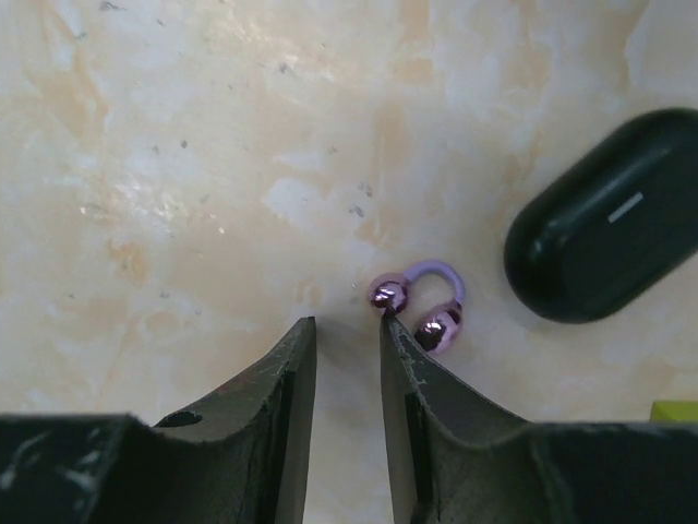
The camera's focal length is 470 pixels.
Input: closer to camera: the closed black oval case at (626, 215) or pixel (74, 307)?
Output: closed black oval case at (626, 215)
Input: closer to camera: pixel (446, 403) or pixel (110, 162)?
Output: pixel (446, 403)
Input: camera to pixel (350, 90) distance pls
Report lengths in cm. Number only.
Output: 13.3
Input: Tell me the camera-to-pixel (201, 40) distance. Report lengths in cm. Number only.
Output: 13.1
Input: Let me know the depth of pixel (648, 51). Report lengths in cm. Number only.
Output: 12.6
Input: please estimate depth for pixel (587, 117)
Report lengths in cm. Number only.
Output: 13.1
